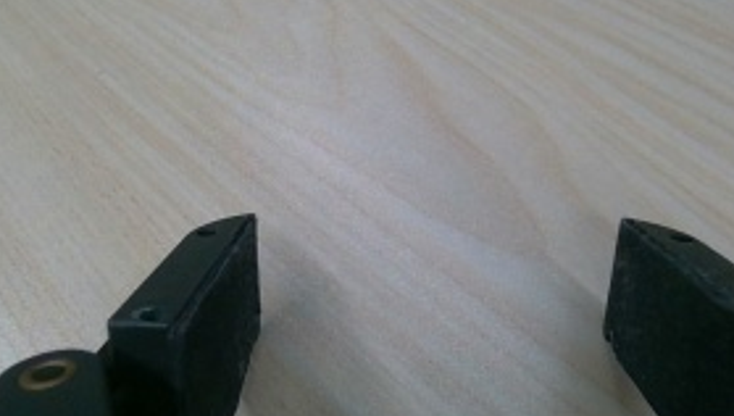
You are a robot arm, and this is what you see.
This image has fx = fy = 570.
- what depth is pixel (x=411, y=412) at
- 3.9 inches
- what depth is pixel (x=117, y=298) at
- 4.3 inches
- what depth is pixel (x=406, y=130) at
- 5.1 inches
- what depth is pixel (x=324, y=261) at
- 4.5 inches
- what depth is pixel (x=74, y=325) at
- 4.2 inches
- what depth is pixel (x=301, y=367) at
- 4.1 inches
